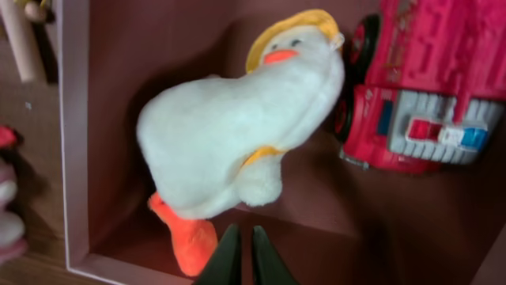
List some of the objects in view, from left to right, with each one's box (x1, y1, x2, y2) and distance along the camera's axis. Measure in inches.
- wooden stick: [0, 0, 47, 82]; 7.0 in
- white plush duck: [137, 10, 345, 220]; 4.7 in
- red toy fire truck: [335, 0, 506, 173]; 4.0 in

